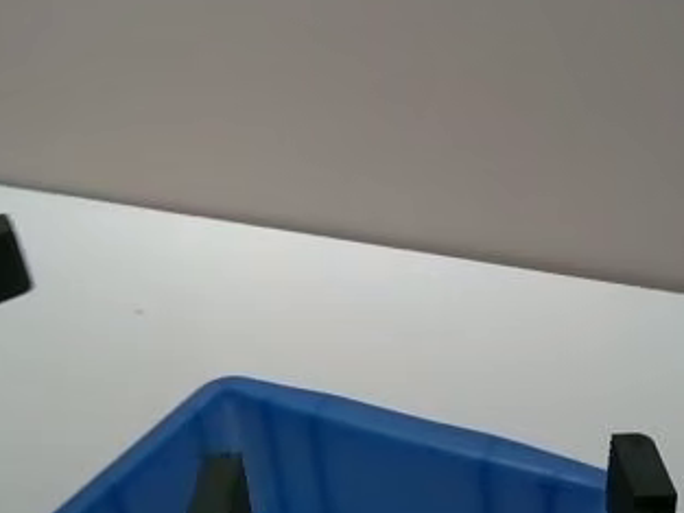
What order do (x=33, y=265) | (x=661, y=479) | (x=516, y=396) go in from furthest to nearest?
(x=33, y=265) → (x=516, y=396) → (x=661, y=479)

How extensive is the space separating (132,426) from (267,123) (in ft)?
0.821

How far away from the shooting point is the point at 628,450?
0.158 meters

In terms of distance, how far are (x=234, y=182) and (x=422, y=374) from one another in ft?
0.850

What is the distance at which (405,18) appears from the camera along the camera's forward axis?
526mm

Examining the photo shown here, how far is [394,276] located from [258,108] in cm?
15.8

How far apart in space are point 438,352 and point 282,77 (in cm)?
22.7

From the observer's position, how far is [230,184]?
663 millimetres

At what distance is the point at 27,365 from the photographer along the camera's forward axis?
0.521m

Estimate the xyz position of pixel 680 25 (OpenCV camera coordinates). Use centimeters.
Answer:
(18.2, -12.5, 44.9)

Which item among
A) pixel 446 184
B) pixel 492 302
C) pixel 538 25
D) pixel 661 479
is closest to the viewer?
pixel 661 479

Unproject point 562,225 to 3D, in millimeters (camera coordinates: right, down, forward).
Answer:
(140, -19, 539)

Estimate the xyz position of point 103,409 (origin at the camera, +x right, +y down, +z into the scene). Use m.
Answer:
(-0.127, 0.082, 0.473)

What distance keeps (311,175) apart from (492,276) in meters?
0.155

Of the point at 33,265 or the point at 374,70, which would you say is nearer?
the point at 374,70

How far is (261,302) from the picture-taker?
55.5 centimetres

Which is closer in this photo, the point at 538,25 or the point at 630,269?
the point at 538,25

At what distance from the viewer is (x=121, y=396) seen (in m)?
0.483

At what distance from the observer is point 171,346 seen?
1.702ft

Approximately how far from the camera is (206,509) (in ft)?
0.508

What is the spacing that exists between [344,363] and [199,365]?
8.3cm

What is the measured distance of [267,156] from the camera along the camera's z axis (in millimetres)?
631

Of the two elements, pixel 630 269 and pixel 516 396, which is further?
pixel 630 269
